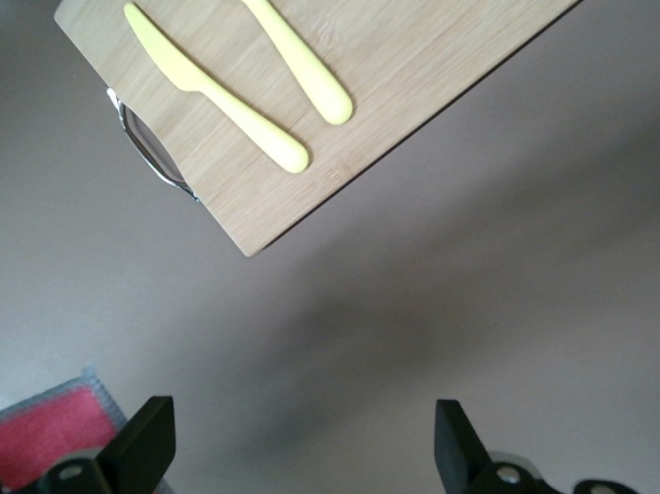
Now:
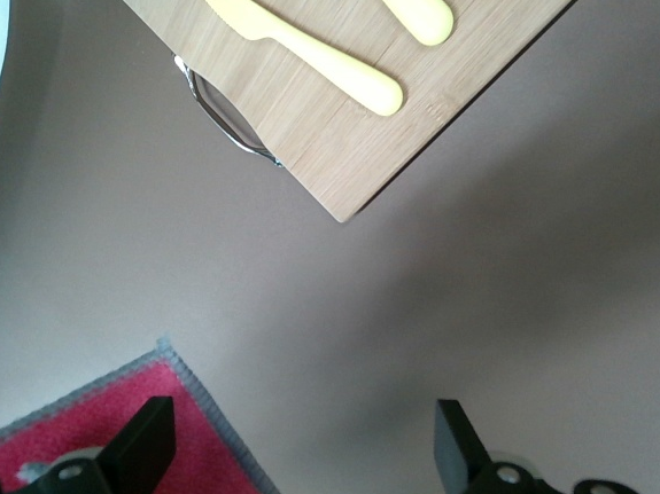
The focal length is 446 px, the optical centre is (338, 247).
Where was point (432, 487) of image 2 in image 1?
out of view
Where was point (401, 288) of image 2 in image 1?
[295, 318]
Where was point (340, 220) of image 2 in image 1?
[246, 254]
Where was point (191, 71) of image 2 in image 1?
[122, 104]
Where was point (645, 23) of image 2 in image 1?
[488, 136]
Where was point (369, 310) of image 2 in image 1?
[265, 335]
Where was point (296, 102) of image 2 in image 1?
[218, 149]
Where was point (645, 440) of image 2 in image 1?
hidden
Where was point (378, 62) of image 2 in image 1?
[290, 129]
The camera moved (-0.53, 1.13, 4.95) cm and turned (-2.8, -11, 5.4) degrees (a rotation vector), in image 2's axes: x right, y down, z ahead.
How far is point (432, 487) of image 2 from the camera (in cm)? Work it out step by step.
In image 1: out of view, so can't triangulate
Depth by eye ≈ 40.5 cm
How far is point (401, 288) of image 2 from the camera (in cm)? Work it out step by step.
In image 1: (295, 318)
Lens distortion: small
Without the rotation = (295, 318) rotated by (2.8, 11, -5.4) degrees = (387, 296)
Disparity in x = 387 − 401 = -14 px
Pixels from centre = 387 − 338 = 49 px
Depth = (focal length × move right − pixels from centre × move ahead) / disparity = (446 × (-0.53) − 49 × 4.95) / (-14) = (-236.38 − 242.55) / (-14) = -478.93 / (-14) = 34.2 cm
